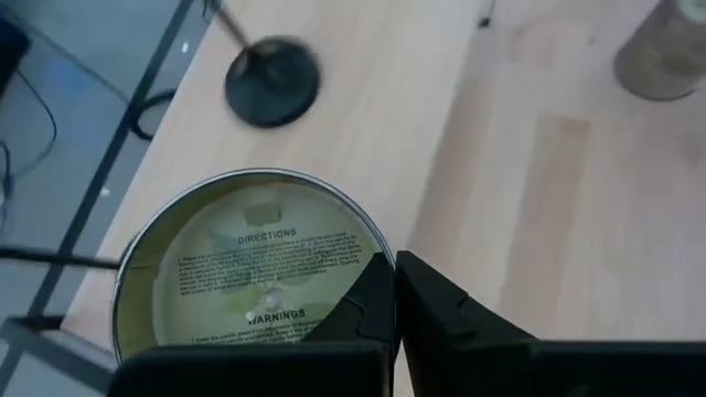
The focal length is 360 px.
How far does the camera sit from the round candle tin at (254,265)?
5.1 inches.
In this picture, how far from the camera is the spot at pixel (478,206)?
13.6 inches.
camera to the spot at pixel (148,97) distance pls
60.1 inches.
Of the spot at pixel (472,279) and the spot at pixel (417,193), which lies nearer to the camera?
The spot at pixel (417,193).
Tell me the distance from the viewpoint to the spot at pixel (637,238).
12.3 inches.
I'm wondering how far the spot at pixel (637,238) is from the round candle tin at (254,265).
13.4 inches.
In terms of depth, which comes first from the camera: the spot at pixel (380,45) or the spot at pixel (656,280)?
The spot at pixel (380,45).
